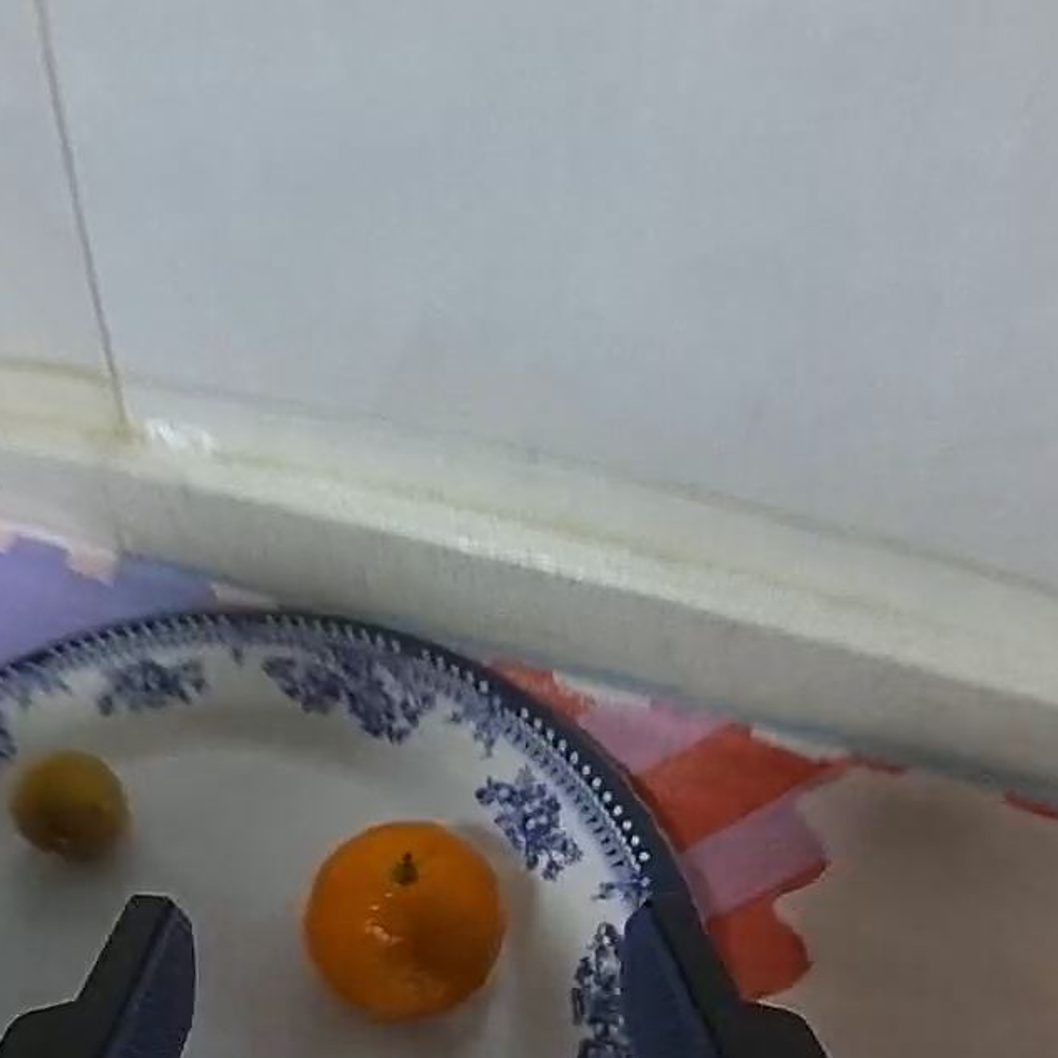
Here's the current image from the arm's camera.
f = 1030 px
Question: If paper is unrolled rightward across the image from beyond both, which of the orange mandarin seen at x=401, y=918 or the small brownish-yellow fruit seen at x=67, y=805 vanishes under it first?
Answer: the small brownish-yellow fruit

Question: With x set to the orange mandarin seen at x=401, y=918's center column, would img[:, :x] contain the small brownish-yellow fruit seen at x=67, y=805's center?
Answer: yes

